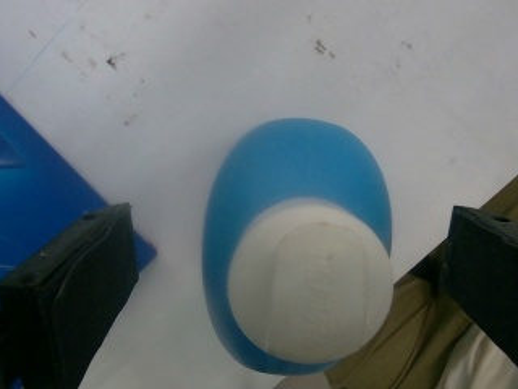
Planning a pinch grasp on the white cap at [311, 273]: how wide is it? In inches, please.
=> 1.2 in.
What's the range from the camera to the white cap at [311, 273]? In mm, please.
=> 59 mm.
